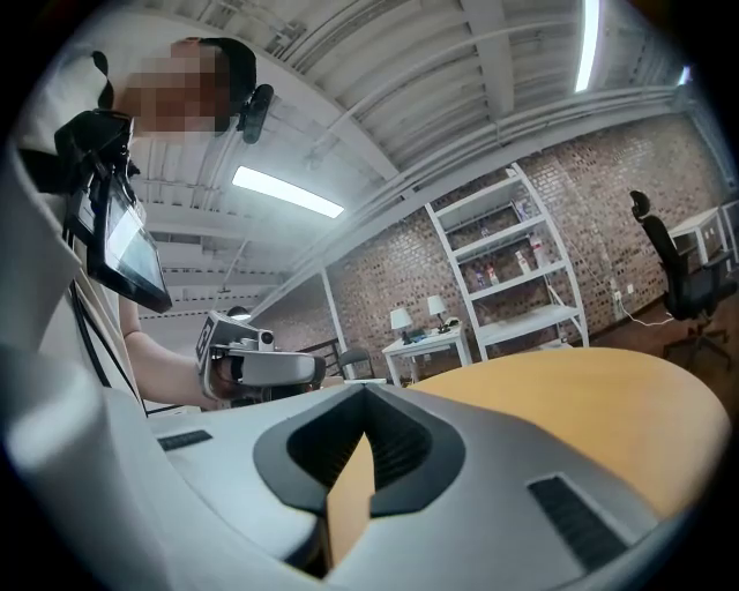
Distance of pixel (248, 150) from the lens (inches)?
47.1 in
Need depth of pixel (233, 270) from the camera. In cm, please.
299.9 cm
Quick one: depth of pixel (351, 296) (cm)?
283.9 cm
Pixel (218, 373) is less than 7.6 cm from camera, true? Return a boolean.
False
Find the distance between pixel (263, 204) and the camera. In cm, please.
191.9 cm
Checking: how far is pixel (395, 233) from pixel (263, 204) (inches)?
71.9 in
